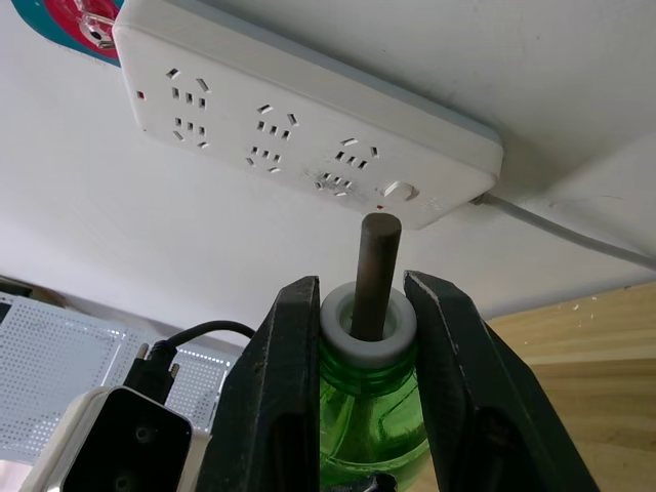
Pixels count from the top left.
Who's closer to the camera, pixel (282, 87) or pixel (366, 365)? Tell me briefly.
Between pixel (282, 87) and pixel (366, 365), the lens is nearest to pixel (366, 365).

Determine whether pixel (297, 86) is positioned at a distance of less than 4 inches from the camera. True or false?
false

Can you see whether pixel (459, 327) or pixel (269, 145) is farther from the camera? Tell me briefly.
For pixel (459, 327) versus pixel (269, 145), the deeper object is pixel (269, 145).

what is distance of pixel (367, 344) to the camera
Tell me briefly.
Pixel (367, 344) has a depth from the camera of 3.1 inches.

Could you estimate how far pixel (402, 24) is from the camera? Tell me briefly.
In camera coordinates, pixel (402, 24) has a depth of 5.5 inches.

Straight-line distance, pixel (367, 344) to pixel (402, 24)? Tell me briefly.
The distance from pixel (367, 344) to pixel (402, 24) is 4.6 inches.

